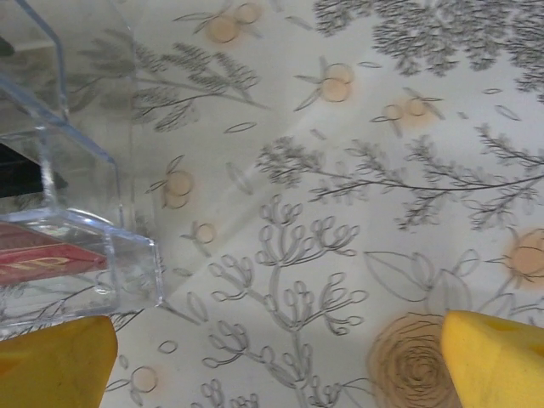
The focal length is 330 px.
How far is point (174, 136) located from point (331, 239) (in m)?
0.068

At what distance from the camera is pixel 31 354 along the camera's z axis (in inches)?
2.72

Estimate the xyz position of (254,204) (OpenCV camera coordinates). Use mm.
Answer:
(-7, 0, 119)

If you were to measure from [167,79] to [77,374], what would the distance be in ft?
0.321

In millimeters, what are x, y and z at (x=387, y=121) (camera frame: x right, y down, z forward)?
(41, -30, 120)

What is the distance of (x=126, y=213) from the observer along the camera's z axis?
11.9 cm

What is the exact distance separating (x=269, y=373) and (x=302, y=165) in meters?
0.074

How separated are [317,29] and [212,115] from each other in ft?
0.167

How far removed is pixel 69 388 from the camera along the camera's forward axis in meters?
0.074

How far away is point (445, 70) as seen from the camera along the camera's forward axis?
0.399ft

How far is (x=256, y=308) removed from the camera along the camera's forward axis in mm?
116

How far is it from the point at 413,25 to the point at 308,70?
0.043 meters

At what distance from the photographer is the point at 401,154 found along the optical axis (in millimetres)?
119

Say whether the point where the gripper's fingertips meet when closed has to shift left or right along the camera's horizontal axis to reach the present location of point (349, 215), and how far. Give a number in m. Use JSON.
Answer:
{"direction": "right", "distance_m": 0.025}

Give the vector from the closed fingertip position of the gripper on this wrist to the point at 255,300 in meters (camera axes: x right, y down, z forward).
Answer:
(-0.008, -0.002, 0.023)

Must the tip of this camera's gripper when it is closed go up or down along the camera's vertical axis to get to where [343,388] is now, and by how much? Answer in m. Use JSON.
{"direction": "down", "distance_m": 0.028}

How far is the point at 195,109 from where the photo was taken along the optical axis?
12.2 cm

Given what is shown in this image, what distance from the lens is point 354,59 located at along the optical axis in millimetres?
122

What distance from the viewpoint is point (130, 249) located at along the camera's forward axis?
0.118 metres

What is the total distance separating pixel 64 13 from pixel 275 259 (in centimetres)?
12.3

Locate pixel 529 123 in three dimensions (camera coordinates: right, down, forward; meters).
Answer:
(0.093, -0.029, 0.120)

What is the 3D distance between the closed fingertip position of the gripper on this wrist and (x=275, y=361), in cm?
2.8
